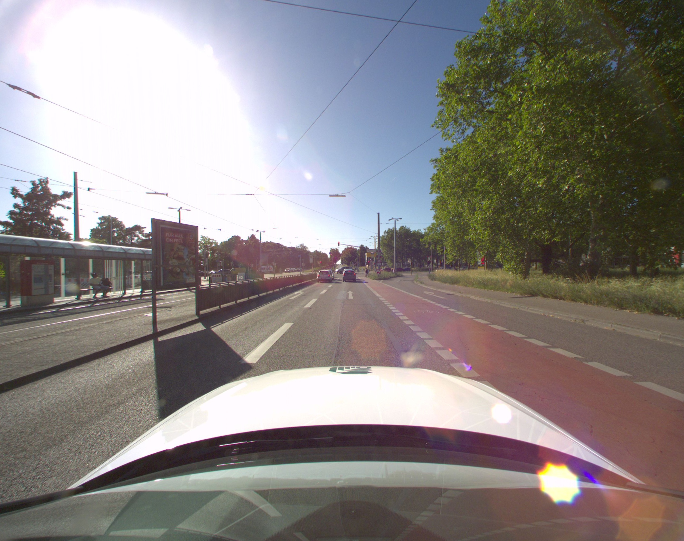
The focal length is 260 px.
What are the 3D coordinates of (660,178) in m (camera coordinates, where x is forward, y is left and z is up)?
(11.05, -13.54, 3.86)

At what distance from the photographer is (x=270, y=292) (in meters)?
16.1

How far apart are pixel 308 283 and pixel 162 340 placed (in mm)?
22843

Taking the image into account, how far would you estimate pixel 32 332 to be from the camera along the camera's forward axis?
652 centimetres

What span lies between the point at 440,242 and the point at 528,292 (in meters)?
35.0

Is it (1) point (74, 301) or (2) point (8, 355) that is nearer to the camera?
(2) point (8, 355)

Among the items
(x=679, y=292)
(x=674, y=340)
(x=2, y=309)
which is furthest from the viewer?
(x=2, y=309)

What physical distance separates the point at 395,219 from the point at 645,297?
52320 millimetres

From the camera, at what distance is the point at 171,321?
7478mm

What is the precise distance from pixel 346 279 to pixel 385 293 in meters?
15.0

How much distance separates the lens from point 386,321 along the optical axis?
7.60 meters

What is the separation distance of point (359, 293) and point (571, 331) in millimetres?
11844

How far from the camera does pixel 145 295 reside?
625 inches

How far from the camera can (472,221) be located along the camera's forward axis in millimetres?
17523

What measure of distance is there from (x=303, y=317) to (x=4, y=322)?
9.24 metres

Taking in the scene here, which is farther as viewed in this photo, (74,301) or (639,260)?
(639,260)

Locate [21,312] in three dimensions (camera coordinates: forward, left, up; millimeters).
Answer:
(9826, 12495, -1641)

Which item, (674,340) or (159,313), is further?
(159,313)

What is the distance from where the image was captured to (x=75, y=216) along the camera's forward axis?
22829 millimetres

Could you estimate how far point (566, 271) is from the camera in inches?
550

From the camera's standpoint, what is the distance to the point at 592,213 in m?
11.8

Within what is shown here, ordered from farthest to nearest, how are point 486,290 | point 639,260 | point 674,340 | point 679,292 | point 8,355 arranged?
point 639,260, point 486,290, point 679,292, point 674,340, point 8,355

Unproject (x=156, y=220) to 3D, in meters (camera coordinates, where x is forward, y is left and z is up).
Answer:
(7.15, 5.32, 1.34)
